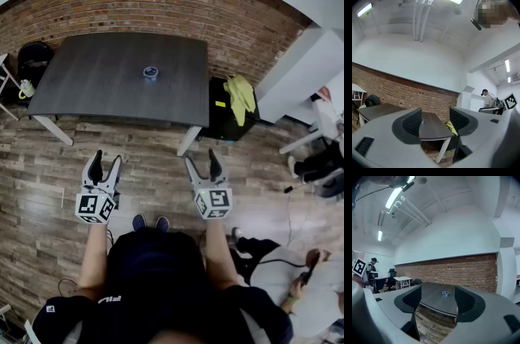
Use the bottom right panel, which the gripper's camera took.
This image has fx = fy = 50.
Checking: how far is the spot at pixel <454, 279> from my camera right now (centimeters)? approximately 107.6 centimeters
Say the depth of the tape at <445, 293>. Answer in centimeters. approximately 67.8 centimeters
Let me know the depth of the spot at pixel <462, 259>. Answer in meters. approximately 1.048 meters
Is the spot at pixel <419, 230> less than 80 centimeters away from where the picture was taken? no
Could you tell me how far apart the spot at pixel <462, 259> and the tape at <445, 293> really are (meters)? approximately 0.810 meters
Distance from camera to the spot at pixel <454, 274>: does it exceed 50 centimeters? yes
